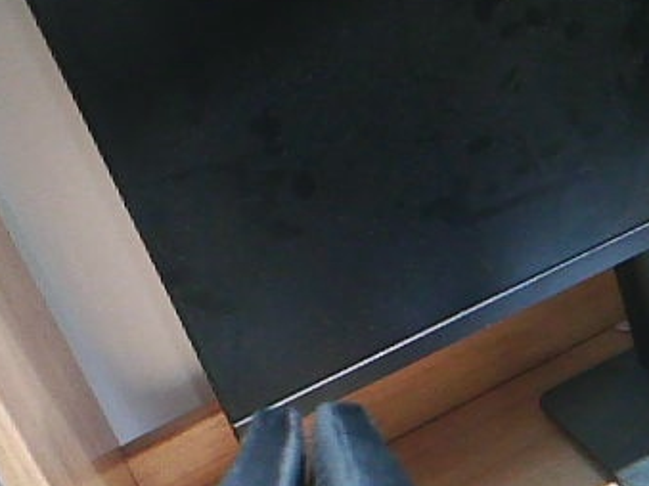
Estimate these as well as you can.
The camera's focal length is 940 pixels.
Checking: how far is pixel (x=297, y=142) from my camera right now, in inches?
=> 15.7 in
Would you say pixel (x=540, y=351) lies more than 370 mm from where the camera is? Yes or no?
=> yes
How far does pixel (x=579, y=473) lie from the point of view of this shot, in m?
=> 0.560 m
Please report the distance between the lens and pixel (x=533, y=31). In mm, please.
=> 412 mm
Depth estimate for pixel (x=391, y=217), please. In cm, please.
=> 41.9 cm
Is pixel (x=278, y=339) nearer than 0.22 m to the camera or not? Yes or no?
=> no
